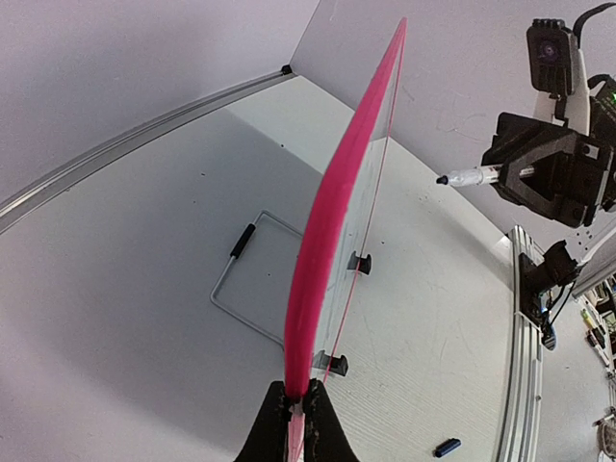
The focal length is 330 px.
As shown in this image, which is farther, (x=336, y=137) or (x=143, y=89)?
(x=336, y=137)

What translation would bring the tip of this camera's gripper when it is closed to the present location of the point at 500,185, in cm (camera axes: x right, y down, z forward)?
(11.8, -7.5, 7.5)

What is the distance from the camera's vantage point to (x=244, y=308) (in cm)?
35.8

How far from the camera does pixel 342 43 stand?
72.6 cm

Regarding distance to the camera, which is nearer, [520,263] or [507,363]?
[507,363]

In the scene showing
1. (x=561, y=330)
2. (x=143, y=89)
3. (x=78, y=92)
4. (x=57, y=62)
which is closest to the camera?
(x=57, y=62)

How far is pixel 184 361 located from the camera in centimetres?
29.4

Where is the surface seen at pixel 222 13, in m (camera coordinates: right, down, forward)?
(-0.130, -0.356, 0.465)

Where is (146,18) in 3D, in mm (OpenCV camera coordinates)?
(-204, -275, 345)

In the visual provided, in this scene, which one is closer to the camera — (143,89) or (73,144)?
(73,144)

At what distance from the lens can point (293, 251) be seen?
434 millimetres

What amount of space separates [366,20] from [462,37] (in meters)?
0.230

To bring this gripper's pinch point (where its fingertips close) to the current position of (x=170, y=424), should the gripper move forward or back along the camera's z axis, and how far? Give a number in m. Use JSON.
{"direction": "forward", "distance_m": 0.156}

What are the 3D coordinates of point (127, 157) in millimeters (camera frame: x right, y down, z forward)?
(-245, -96, 416)

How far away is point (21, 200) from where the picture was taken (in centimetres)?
31.2

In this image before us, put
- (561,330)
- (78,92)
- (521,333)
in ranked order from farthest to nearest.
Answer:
(561,330) > (521,333) > (78,92)

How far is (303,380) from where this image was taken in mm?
74

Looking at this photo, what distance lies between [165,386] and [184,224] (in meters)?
0.197

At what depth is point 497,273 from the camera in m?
0.615

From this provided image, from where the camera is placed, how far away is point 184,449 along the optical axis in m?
0.240

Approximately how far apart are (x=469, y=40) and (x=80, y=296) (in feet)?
2.710

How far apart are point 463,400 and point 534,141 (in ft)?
1.274

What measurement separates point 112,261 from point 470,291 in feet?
1.876

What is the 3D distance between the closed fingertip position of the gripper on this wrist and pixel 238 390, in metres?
0.242

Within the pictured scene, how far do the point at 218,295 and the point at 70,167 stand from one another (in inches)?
10.83

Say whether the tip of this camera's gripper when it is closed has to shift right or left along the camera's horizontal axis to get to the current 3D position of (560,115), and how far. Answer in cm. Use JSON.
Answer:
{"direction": "right", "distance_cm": 20.1}

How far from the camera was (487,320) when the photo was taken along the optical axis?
1.682 feet
